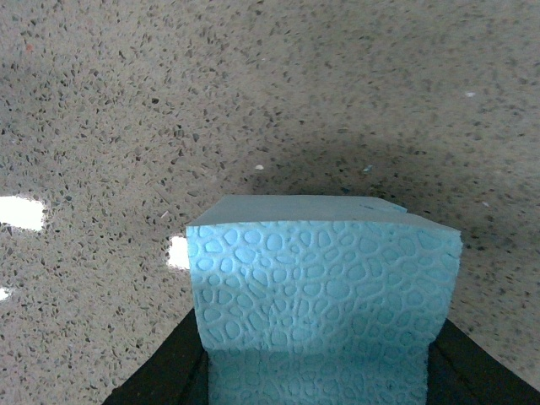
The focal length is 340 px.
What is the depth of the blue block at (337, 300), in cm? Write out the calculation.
Physical span ≈ 5.2 cm
Edges: (194, 300), (450, 300)
Span in pixels = 450 − 194 = 256 px
Distance from the camera = focal length × physical span / span in pixels = 340 × 5.2 / 256 = 6.9 cm
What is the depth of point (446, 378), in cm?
6.6
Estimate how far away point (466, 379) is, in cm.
6.2
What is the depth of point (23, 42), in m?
0.14
